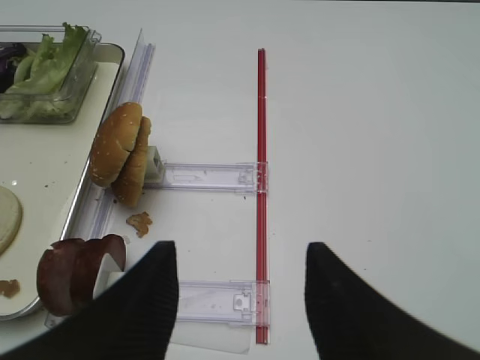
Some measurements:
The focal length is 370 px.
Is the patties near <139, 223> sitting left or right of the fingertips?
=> I'd say left.
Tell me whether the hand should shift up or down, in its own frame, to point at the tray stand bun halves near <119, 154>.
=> It's down in the gripper's frame.
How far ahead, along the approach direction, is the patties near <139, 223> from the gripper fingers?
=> About 22.5 centimetres.
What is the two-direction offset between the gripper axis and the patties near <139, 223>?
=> You'd move 10.2 centimetres left and 11.3 centimetres down.
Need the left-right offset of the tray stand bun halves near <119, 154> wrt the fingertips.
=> That's 10.4 centimetres left.
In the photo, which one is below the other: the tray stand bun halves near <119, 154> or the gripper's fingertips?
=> The gripper's fingertips appear below the tray stand bun halves near <119, 154> in the photo.
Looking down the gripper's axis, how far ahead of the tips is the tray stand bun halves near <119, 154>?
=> I'd say 20.1 centimetres.
